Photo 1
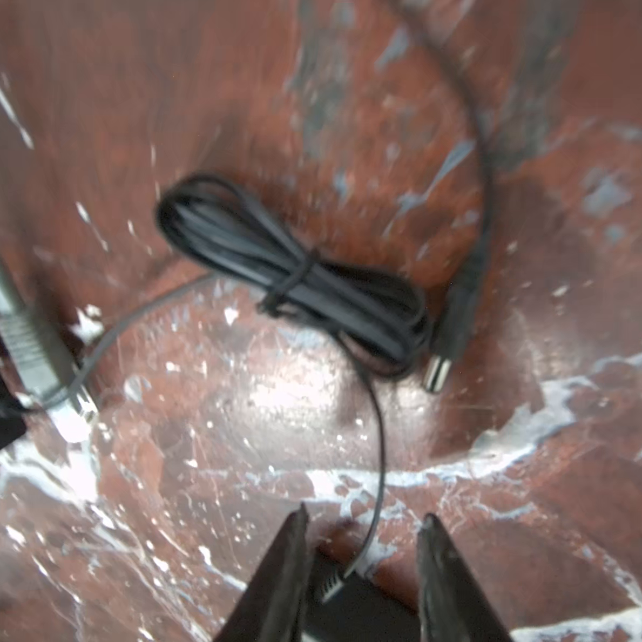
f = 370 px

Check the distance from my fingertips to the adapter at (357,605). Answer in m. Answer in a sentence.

The gap from the gripper tips to the adapter at (357,605) is around 0.030 meters.

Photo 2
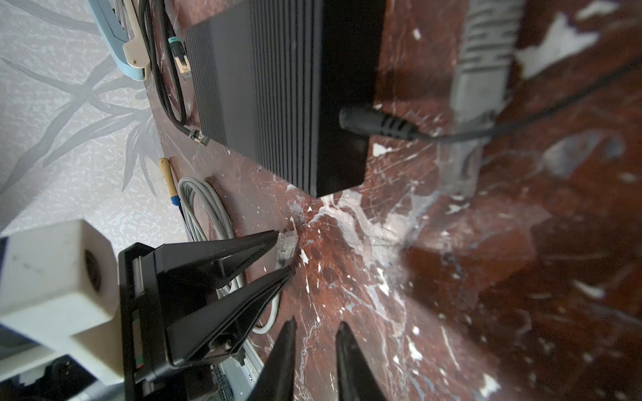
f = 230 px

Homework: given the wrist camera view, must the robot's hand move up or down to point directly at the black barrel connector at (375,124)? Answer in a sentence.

As shown by the wrist cam, the gripper reaches the black barrel connector at (375,124) in aim by moving up.

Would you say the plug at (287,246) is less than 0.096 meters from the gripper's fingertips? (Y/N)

Y

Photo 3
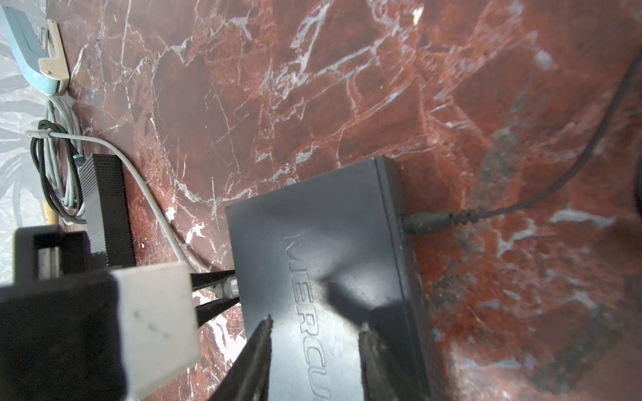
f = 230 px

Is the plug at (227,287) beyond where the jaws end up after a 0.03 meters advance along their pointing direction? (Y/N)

Y

